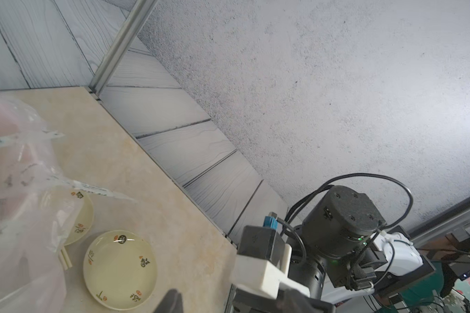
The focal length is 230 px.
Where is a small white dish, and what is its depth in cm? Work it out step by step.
Location: (120, 269)
Edges: (82, 270), (157, 270)
Span in the image = 157 − 82 = 75 px
True span ≈ 14.4 cm
Depth = focal length × true span / span in the image = 230 × 14.4 / 75 = 44.2 cm
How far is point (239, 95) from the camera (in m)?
0.697
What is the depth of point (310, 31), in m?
0.600
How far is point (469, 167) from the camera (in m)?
0.618
